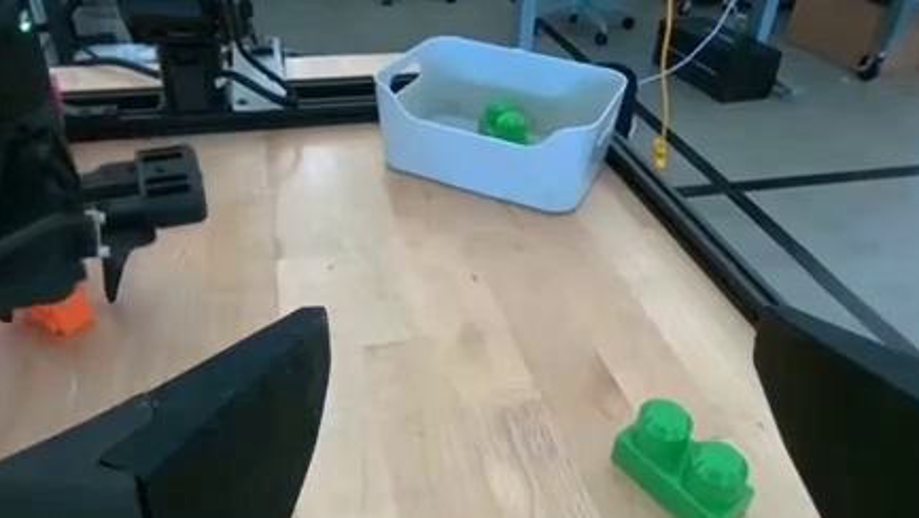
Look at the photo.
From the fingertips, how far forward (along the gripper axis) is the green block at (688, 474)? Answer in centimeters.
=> 16.1 centimeters
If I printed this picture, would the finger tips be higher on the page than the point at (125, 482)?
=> yes
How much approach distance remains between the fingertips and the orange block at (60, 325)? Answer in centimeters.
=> 25.4 centimeters
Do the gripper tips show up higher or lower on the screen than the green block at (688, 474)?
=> higher
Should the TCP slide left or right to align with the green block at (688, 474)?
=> right
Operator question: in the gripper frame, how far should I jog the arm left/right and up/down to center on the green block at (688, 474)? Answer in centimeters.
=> right: 8.8 centimeters and down: 17.0 centimeters
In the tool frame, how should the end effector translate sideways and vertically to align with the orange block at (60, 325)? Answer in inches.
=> left: 10.0 inches and down: 5.7 inches
